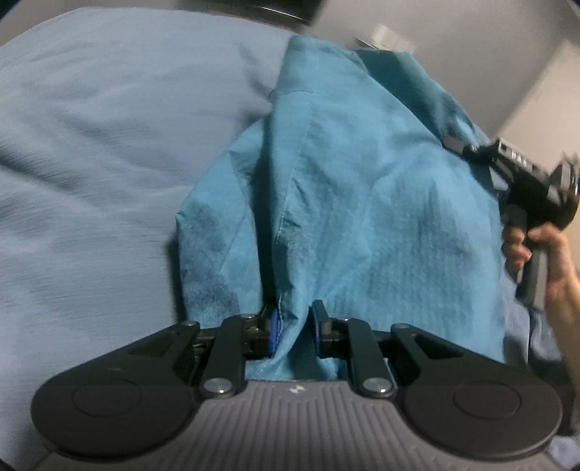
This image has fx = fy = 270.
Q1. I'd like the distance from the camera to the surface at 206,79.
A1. 291 millimeters

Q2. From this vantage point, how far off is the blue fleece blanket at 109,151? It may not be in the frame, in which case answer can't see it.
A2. 170 millimeters

